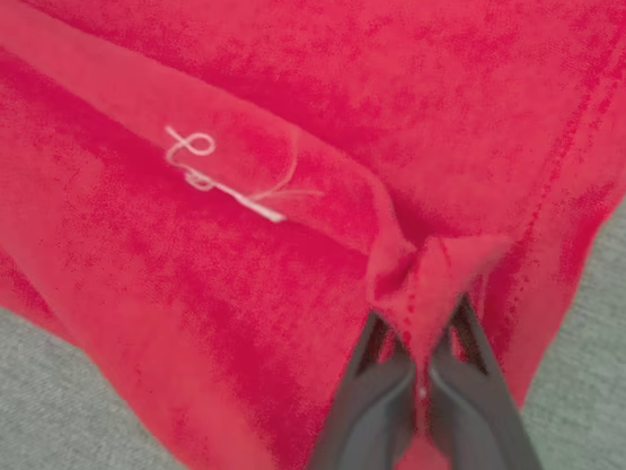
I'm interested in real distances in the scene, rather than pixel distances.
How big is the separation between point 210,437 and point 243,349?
2.3cm

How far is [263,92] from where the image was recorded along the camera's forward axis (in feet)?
0.481

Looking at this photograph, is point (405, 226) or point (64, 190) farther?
point (64, 190)

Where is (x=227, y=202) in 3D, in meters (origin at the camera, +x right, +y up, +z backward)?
(-0.021, 0.008, -0.146)

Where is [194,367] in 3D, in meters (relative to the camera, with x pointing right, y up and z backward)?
(-0.029, -0.033, -0.142)

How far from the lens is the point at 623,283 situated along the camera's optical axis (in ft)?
0.396

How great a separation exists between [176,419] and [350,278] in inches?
2.17

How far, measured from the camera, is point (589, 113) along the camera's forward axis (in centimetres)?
12.6

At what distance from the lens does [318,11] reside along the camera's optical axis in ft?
0.482

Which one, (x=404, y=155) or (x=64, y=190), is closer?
(x=404, y=155)

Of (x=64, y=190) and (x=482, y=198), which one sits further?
(x=64, y=190)

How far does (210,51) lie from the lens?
0.499ft

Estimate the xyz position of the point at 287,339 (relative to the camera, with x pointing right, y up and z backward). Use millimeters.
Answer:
(-6, -25, -137)

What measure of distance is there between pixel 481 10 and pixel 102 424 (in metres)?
0.144

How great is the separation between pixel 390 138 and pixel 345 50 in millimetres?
26

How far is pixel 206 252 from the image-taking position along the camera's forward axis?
0.145m

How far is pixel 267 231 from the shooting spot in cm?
14.2

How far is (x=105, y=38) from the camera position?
0.160 metres

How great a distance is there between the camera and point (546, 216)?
125 millimetres

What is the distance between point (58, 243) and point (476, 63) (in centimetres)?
11.6

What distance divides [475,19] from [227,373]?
107mm
